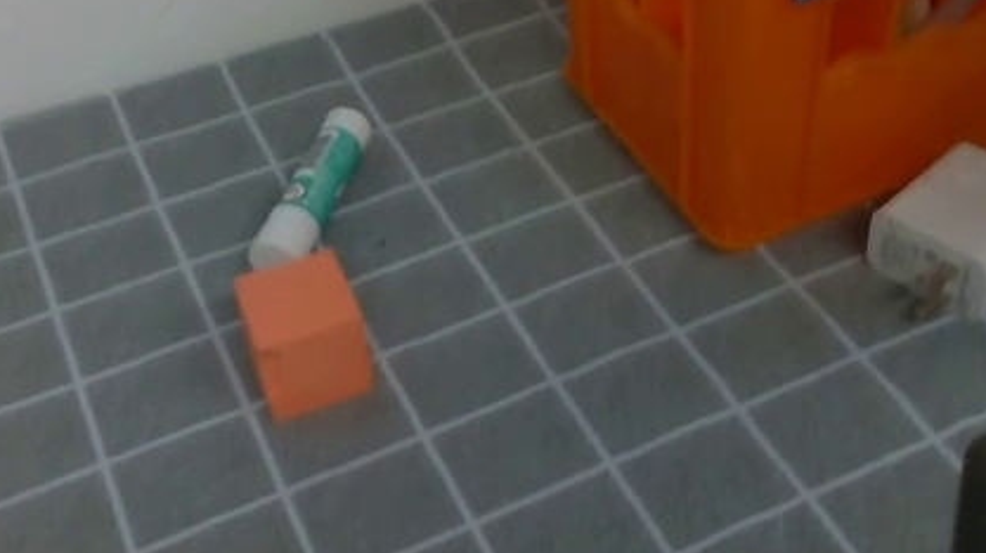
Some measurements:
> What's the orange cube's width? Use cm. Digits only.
3.8
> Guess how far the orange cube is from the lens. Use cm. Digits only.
47.3
